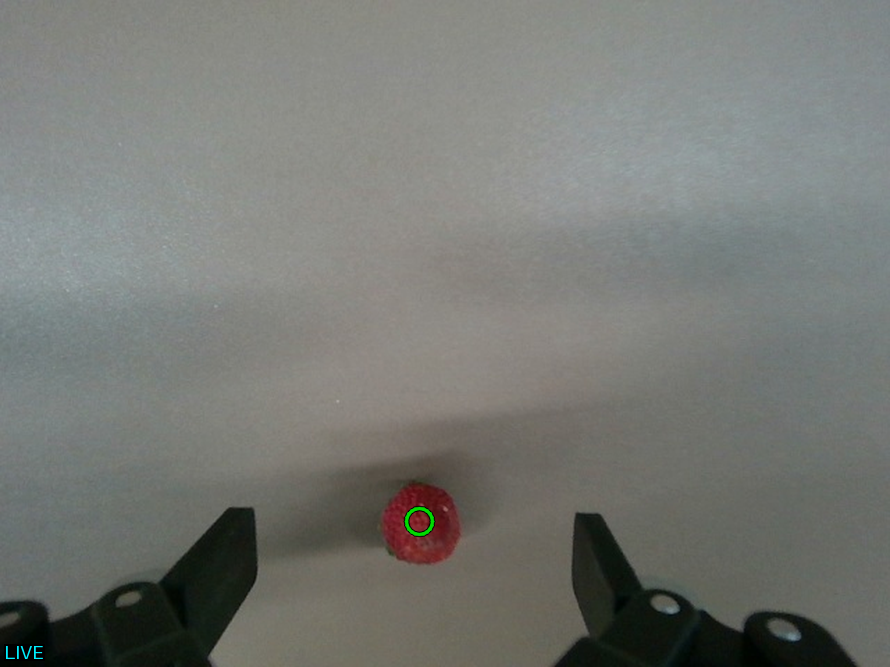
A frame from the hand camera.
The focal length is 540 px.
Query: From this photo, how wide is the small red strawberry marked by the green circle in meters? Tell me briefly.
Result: The small red strawberry marked by the green circle is roughly 0.030 m across.
